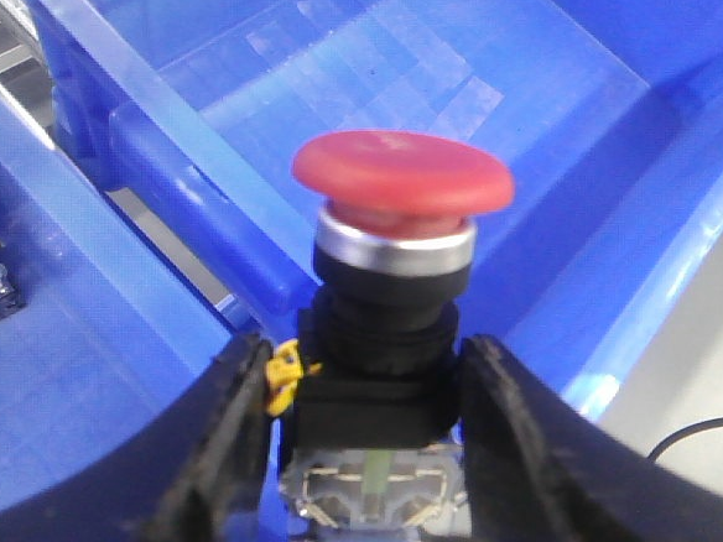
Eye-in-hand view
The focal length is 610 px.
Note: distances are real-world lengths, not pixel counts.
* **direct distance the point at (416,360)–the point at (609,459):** 2 inches
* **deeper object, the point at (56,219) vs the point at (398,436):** the point at (56,219)
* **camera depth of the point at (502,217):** 18 inches
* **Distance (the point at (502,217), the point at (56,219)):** 13 inches
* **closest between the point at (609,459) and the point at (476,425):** the point at (609,459)
